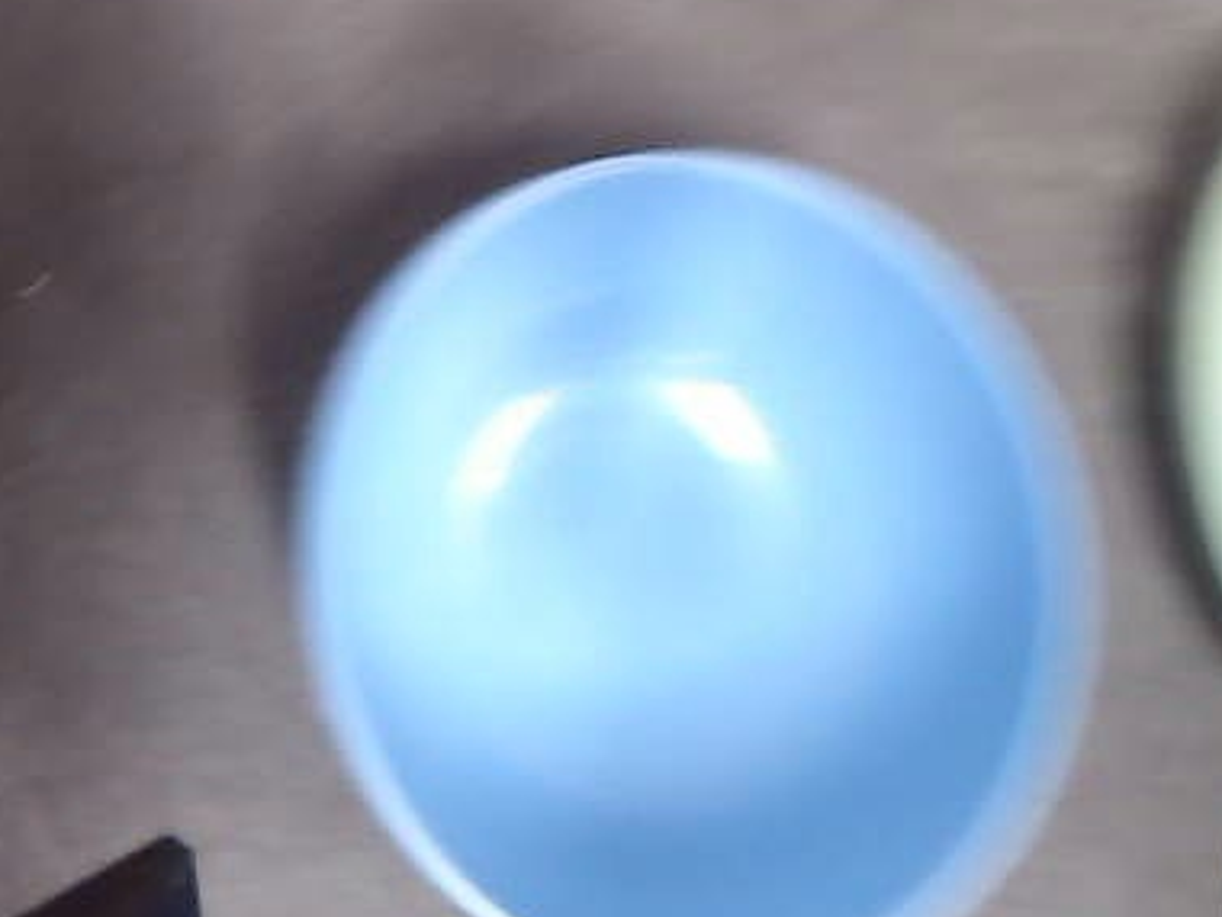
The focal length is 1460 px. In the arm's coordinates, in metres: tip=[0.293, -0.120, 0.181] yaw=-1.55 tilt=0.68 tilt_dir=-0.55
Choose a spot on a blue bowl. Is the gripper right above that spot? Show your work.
Blue bowl: at (702, 558)
Where the gripper would land: (381, 844)
Error right in the picture ≈ 0.059 m
Error up in the picture ≈ 0.055 m
Picture right, in the arm's axes = (cos(yaw), sin(yaw)) = (cos(-1.55), sin(-1.55)) = (0.021, -1.000)
Picture up, in the arm's axes = (-sin(yaw), cos(yaw)) = (1.000, 0.021)
Move = error right × picture right + error up × picture up = 0.059 × (0.021, -1.000) + 0.055 × (1.000, 0.021) = (0.056, -0.058) m
Target = tip + move = (0.293, -0.120) + (0.056, -0.058) = (0.349, -0.178) m
Length of the move = √(0.056² + (-0.058)²) = 0.081 m
Lined up (within 0.02 m)? 0.081 ≥ 0.02, so no
